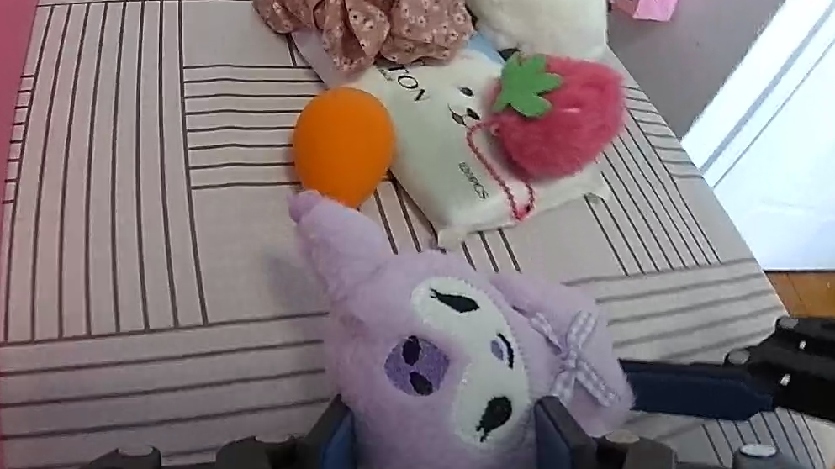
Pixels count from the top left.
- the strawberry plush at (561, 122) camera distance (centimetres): 24.1
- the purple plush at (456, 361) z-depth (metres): 0.146
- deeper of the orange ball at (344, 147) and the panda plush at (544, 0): panda plush
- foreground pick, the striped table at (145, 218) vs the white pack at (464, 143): striped table
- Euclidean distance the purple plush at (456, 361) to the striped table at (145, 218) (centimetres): 13.7
